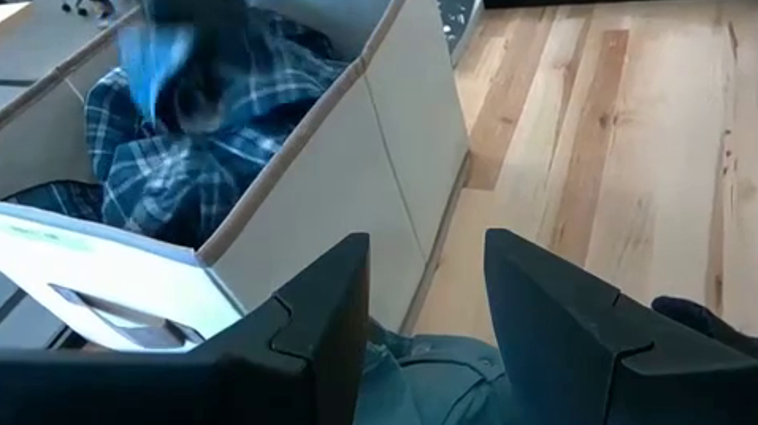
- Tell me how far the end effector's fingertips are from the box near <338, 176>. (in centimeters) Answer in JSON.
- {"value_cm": 18.9}
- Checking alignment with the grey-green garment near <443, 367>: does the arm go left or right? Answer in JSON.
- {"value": "right"}
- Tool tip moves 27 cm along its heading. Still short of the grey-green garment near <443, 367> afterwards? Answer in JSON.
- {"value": false}
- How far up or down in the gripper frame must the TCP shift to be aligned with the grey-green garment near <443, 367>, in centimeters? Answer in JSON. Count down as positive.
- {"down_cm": 14.3}
